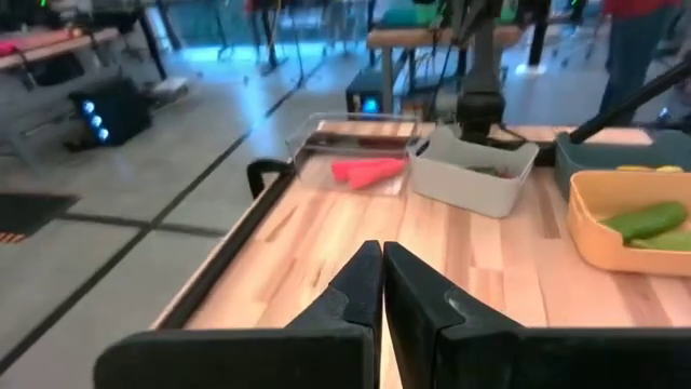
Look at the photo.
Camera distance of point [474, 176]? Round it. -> ~0.55 metres
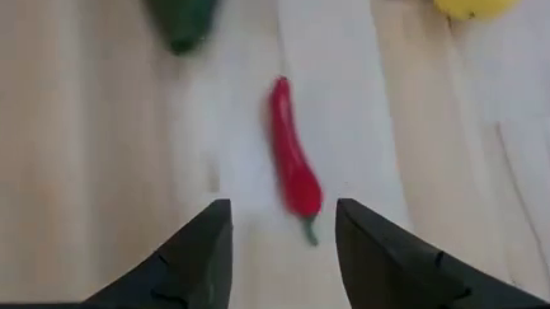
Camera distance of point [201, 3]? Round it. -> ~0.16 metres
